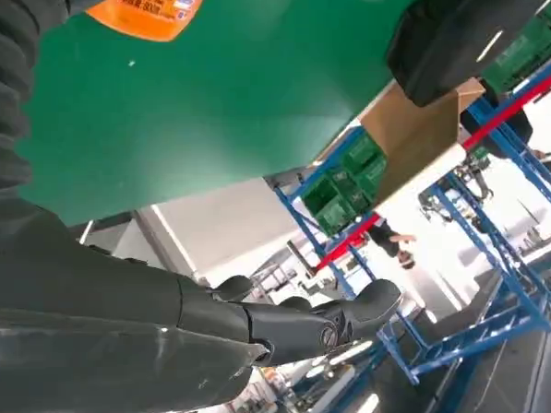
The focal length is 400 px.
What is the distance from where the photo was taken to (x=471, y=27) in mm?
537

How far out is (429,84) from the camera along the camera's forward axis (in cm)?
66.0

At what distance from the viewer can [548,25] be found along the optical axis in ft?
6.51

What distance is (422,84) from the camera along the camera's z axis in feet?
2.19

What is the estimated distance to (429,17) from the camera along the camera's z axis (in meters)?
0.56

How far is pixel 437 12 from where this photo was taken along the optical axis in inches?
21.67

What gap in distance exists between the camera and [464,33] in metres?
0.55

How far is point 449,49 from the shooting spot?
1.905ft
